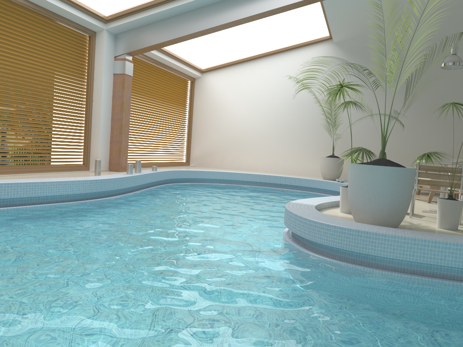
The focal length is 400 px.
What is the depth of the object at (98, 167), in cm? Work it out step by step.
Edges: (97, 159), (97, 175)
Physical size ≈ 30.8 cm
Apparent size = 175 - 159 = 16 px
Depth = focal length × physical size / apparent size = 400 × 30.8 / 16 = 770.0 cm
